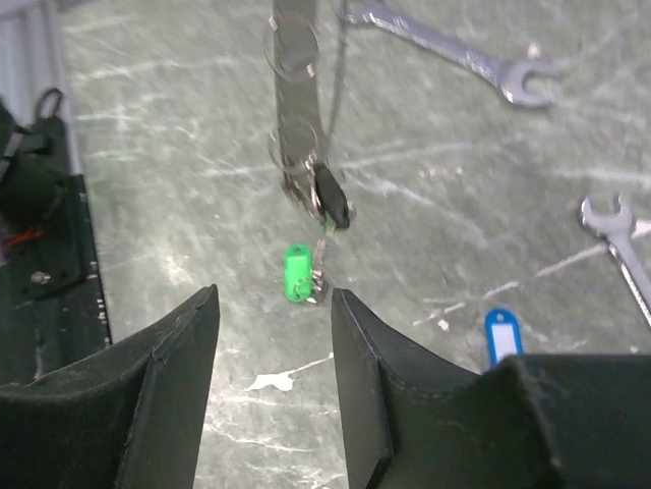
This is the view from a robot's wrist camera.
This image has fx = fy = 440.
How big is the depth gap between the spot at pixel [196, 53] and the spot at pixel [101, 280]? (Unit: centimeters) No need to be exact. Format: JSON
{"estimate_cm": 8}
Is the spot at pixel [177, 358] nearer the camera than the spot at pixel [342, 45] is? Format: JSON
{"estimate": true}
How far is the spot at pixel [149, 400] from where the picture was taken? (Unit: centimeters) No need to be exact. Format: JSON
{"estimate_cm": 7}
Could you estimate how far the spot at pixel [256, 194] is from the camera? (Unit: centimeters) No need to be exact. Format: JSON
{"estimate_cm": 39}
How far from the camera would you say the spot at pixel [365, 234] is? (Unit: centimeters) No need to be exact. Format: JSON
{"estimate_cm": 36}
